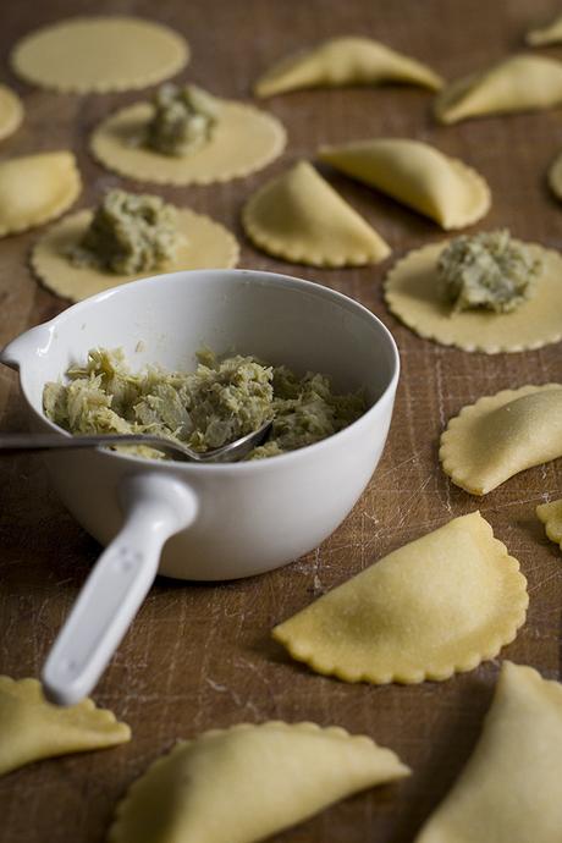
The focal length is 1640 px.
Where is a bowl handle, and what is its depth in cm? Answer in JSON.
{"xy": [117, 585], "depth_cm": 49.5}
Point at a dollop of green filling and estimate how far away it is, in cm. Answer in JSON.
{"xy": [202, 402], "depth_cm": 60.8}
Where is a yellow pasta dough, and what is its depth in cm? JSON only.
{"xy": [416, 610], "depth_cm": 55.7}
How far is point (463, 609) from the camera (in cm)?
56.3
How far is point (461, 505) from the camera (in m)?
0.63
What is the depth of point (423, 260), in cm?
79.0
